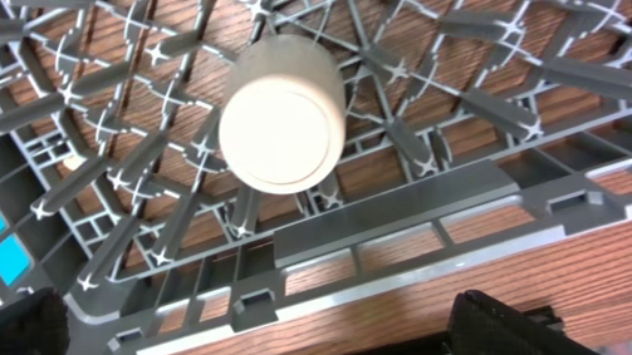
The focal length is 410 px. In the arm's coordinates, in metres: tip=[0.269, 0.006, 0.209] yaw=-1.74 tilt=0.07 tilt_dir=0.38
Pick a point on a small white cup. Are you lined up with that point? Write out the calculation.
Small white cup: at (280, 131)
Spot straight below the gripper: (268, 161)
Gap right in the picture ≈ 0.006 m
Gap up in the picture ≈ 0.014 m
Picture right, in the arm's axes = (cos(yaw), sin(yaw)) = (cos(-1.74), sin(-1.74)) = (-0.168, -0.986)
Picture up, in the arm's axes = (-sin(yaw), cos(yaw)) = (0.986, -0.168)
Move = gap right · picture right + gap up · picture up = 0.006 · (-0.168, -0.986) + 0.014 · (0.986, -0.168) = (0.013, -0.008) m
Target = tip + move = (0.269, 0.006) + (0.013, -0.008) = (0.282, -0.002) m
Distance to move = √(0.013² + (-0.008)²) = 0.015 m
Lined up (within 0.02 m)? 0.015 < 0.02, so yes
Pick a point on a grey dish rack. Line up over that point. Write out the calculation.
Grey dish rack: at (537, 176)
Spot straight below the gripper: (268, 161)
Gap right in the picture ≈ 0.168 m
Gap up in the picture ≈ -0.034 m
Picture right, in the arm's axes = (cos(yaw), sin(yaw)) = (cos(-1.74), sin(-1.74)) = (-0.168, -0.986)
Picture up, in the arm's axes = (-sin(yaw), cos(yaw)) = (0.986, -0.168)
Move = gap right · picture right + gap up · picture up = 0.168 · (-0.168, -0.986) + (-0.034) · (0.986, -0.168) = (-0.062, -0.160) m
Target = tip + move = (0.269, 0.006) + (-0.062, -0.160) = (0.207, -0.154) m
Distance to move = √((-0.062)² + (-0.160)²) = 0.172 m
Lined up already (within 0.02 m)? 0.172 ≥ 0.02, so no
